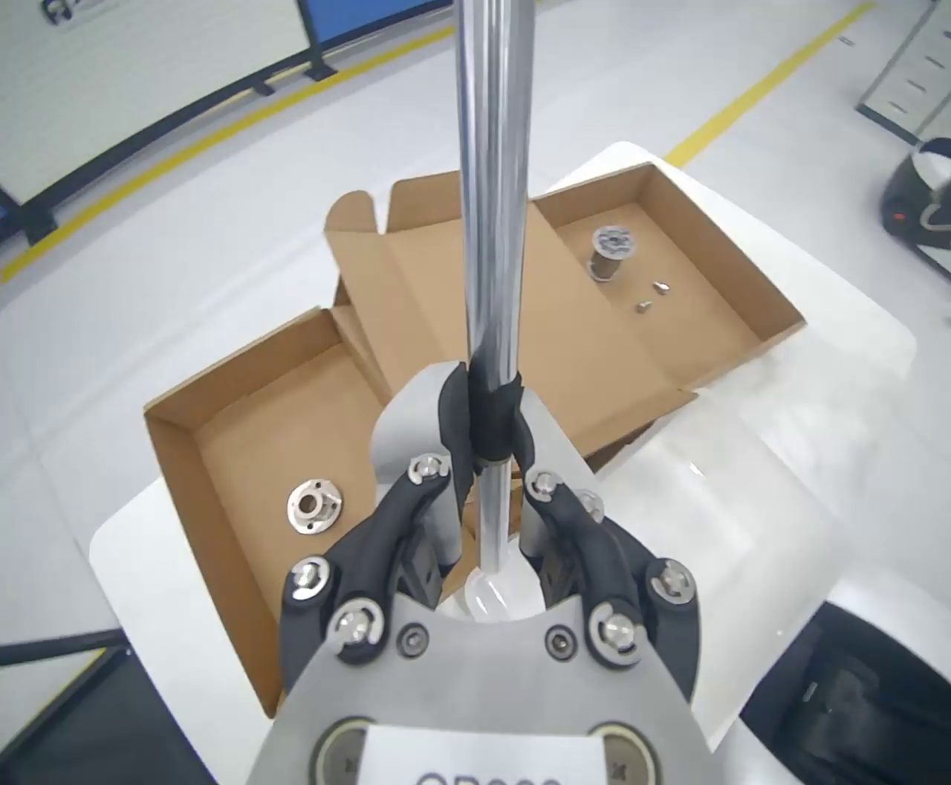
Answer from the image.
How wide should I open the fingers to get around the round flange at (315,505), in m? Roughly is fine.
about 0.06 m
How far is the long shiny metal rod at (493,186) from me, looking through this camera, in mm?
about 86 mm
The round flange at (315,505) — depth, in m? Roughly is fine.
about 0.38 m
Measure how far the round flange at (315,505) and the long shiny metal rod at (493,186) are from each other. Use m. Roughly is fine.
about 0.38 m
